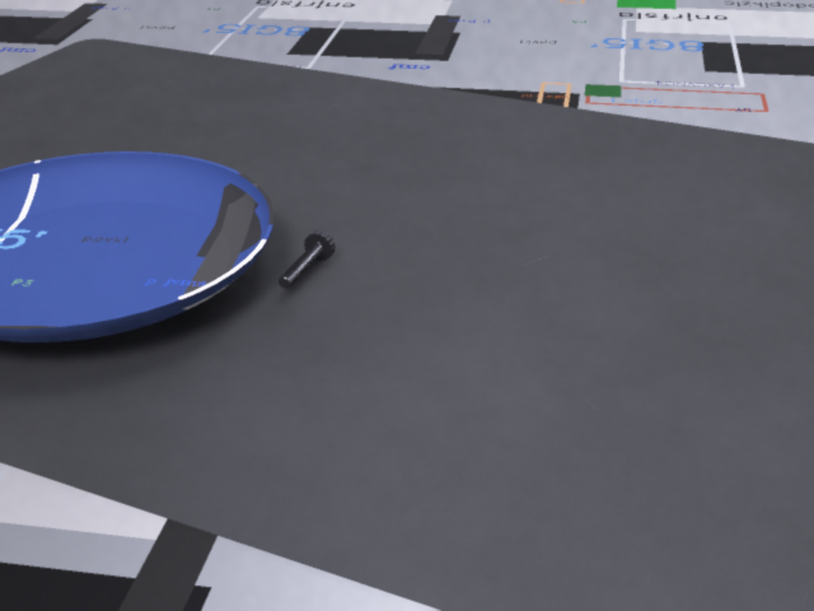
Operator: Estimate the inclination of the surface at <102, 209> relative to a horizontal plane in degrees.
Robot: approx. 0 deg
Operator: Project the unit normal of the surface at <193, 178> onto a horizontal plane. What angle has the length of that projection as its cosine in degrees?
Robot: approx. 45 deg
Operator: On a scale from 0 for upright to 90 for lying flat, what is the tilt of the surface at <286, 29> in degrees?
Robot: approx. 90 deg
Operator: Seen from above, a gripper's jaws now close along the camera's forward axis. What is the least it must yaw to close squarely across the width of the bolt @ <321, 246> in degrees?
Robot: approx. 69 deg
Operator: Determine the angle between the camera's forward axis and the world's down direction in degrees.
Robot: approx. 59 deg
